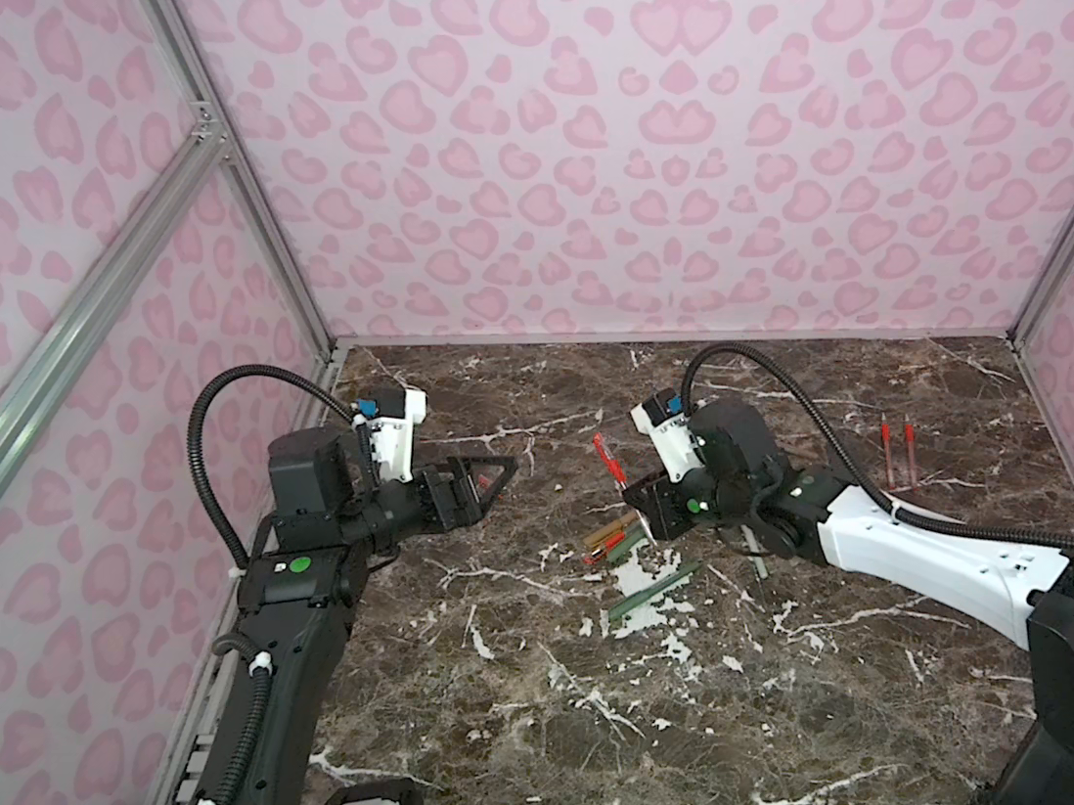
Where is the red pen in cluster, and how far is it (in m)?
(596, 555), 0.972 m
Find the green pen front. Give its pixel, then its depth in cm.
(691, 568), 96.0 cm
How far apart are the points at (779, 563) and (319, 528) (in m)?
0.593
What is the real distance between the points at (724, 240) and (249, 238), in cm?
69.9
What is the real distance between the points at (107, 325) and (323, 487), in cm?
33.5
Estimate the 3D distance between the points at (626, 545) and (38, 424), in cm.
63.7
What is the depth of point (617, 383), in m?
1.172
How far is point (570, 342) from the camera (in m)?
1.231
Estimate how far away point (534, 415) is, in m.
1.137
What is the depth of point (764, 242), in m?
1.131
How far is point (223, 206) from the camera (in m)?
0.999
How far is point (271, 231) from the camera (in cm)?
106.8
